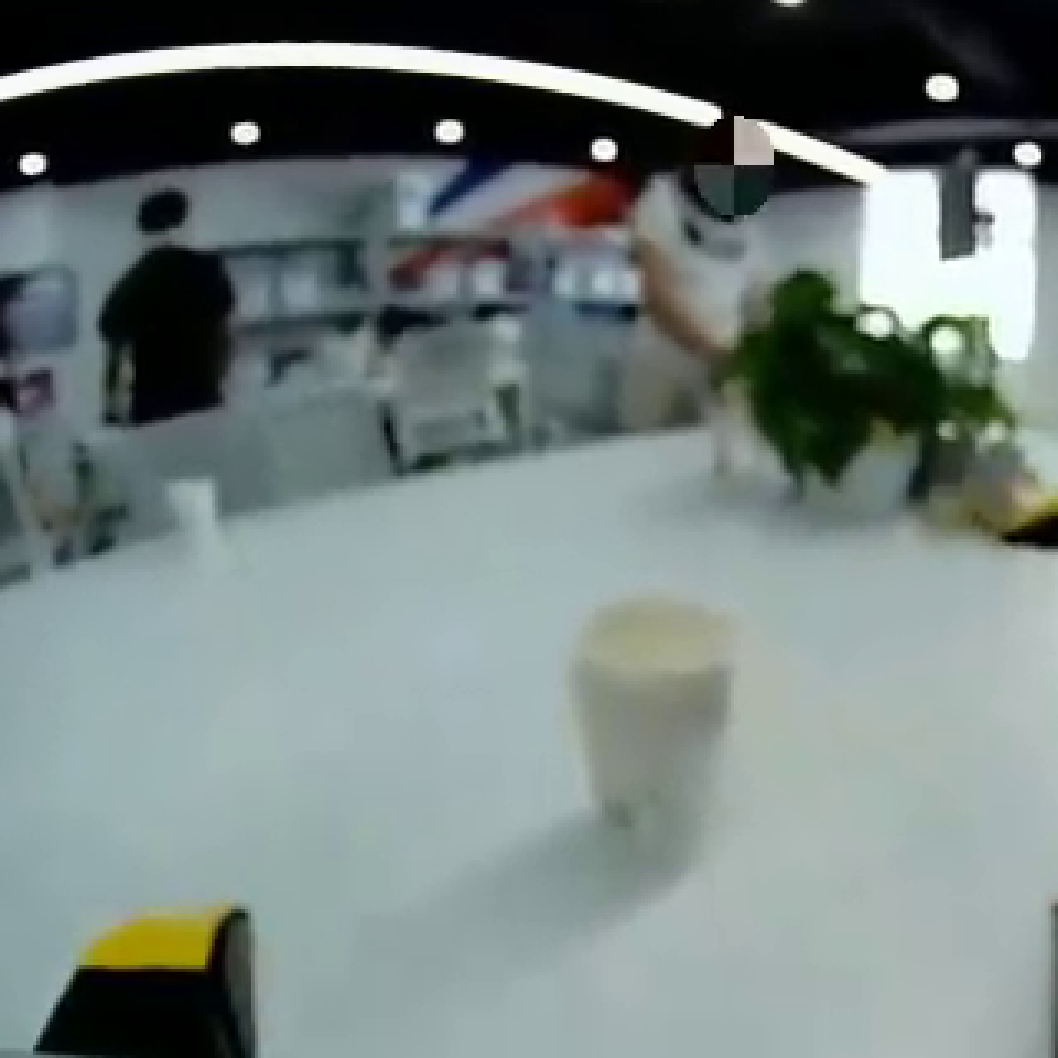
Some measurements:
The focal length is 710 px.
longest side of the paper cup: 10 centimetres
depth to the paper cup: 28 centimetres
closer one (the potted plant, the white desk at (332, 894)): The white desk
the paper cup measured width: 6 centimetres
